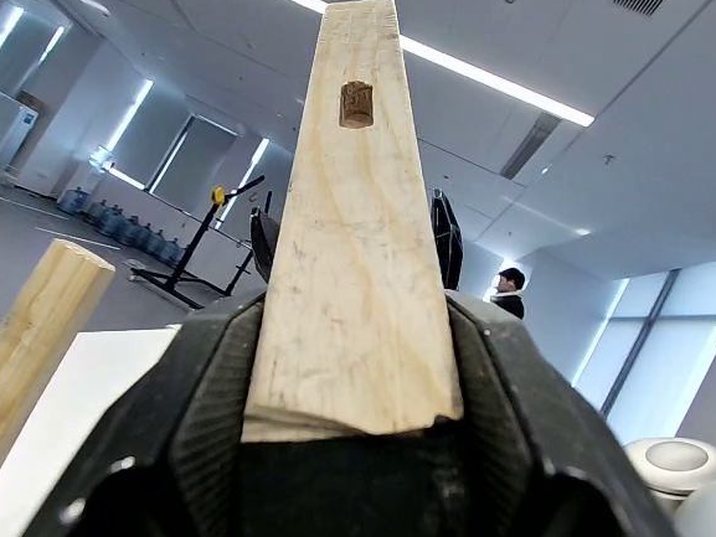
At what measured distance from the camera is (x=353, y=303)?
7.9 centimetres

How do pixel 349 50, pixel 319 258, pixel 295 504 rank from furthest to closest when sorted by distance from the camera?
1. pixel 349 50
2. pixel 319 258
3. pixel 295 504

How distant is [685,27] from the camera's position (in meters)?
1.62

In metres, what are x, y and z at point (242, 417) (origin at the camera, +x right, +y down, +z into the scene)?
(-0.021, 0.027, 0.068)

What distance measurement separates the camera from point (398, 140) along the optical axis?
11.0 centimetres

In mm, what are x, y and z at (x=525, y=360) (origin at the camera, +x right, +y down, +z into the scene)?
(28, 15, 61)

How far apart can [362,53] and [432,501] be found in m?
0.14

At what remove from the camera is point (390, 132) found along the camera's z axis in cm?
11.3

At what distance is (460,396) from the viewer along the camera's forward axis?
6.7cm

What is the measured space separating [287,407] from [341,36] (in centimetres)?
13.2

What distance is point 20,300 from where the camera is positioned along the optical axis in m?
0.20

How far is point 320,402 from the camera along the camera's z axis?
0.07 metres

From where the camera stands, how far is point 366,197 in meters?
0.10

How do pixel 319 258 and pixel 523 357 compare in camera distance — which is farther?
pixel 319 258

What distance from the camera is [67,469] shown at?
2.05 inches

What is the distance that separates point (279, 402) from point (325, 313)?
0.064ft

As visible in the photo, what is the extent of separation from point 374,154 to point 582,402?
0.08m

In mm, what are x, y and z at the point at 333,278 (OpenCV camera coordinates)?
(-6, 2, 84)

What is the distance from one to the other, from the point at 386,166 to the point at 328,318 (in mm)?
49

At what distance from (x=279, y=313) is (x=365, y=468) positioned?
0.04 metres

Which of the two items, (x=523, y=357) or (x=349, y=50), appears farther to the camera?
(x=349, y=50)

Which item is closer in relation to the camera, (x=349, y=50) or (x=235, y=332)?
(x=235, y=332)

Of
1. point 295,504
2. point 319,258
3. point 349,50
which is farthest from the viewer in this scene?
point 349,50
